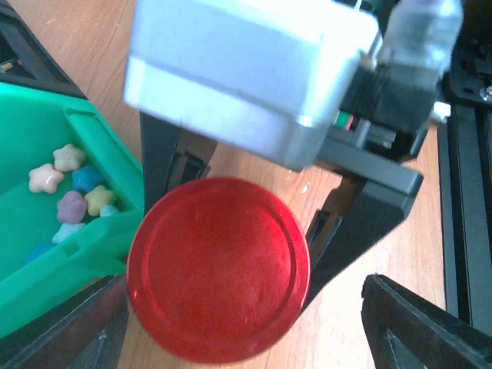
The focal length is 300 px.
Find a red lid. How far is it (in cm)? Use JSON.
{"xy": [217, 276], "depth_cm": 10.1}
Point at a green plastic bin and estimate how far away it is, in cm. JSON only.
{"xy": [40, 121], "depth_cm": 20.4}
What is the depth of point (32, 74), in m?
0.216
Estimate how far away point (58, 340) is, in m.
0.061
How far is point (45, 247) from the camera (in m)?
0.199
